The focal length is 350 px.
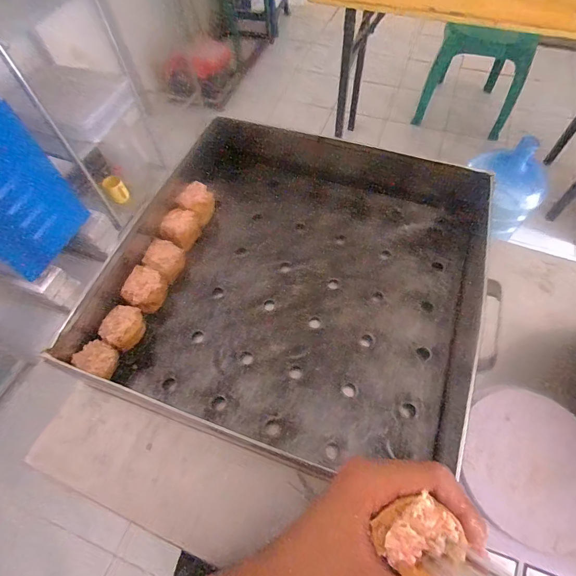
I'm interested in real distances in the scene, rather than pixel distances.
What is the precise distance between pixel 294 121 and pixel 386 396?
73.08 inches

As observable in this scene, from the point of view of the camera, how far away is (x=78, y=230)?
1.302m

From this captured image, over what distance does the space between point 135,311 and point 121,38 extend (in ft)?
6.571

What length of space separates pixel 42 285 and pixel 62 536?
980 millimetres

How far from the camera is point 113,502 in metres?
0.373

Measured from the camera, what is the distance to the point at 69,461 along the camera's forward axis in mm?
393

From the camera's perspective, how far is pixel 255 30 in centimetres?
225.1

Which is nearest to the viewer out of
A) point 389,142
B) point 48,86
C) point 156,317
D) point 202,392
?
point 202,392

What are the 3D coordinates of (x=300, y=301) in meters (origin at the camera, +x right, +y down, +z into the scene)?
(0.017, 0.018, 0.465)

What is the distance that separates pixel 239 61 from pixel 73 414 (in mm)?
2468

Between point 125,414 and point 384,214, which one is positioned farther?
point 384,214

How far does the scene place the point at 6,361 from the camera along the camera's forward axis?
1180 mm

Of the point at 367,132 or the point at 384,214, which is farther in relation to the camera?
the point at 367,132

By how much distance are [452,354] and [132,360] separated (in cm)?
37.7

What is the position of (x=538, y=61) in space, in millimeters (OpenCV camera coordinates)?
(1438, -1297, 2022)

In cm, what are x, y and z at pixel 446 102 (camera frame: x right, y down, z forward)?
(87.5, -102.8, 195.3)

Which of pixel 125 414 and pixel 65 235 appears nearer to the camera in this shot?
pixel 125 414

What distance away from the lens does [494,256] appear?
477 millimetres

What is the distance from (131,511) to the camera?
1.211 feet

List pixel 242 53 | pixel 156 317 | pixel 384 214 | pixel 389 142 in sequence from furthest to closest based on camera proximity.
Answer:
pixel 242 53
pixel 389 142
pixel 384 214
pixel 156 317

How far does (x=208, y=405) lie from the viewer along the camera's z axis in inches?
15.44

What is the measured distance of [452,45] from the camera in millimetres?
1601

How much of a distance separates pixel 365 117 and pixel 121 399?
1.877 m
